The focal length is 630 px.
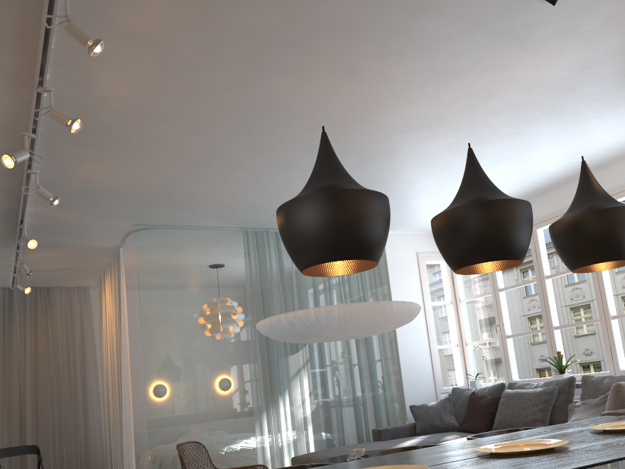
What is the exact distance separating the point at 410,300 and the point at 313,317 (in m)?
2.73

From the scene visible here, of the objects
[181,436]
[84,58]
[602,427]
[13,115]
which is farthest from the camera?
[181,436]

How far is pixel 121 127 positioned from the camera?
412 cm

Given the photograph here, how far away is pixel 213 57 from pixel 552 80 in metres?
2.17

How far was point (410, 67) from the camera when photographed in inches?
147

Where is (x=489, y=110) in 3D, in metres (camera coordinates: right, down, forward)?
(1.24, -0.86, 4.45)

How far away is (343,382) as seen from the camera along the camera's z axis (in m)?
6.69

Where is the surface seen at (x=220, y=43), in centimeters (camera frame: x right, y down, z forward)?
(-47, -97, 332)

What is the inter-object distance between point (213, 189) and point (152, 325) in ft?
5.00

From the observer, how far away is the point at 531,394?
218 inches

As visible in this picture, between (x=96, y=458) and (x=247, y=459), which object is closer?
(x=247, y=459)

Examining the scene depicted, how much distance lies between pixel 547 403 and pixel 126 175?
401cm

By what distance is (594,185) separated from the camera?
290 cm

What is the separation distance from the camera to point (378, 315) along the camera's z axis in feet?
16.3

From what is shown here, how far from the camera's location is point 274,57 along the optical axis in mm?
3499

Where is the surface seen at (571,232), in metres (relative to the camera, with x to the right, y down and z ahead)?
(1.16, -0.01, 2.79)

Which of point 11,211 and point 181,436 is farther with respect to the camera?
point 181,436

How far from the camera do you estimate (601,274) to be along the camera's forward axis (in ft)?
19.1

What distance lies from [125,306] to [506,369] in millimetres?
4239

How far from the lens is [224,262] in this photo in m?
6.47

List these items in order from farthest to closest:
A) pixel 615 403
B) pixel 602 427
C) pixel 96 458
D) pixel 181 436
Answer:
pixel 96 458
pixel 181 436
pixel 615 403
pixel 602 427

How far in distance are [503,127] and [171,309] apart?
346cm

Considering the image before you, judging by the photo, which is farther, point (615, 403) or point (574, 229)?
point (615, 403)
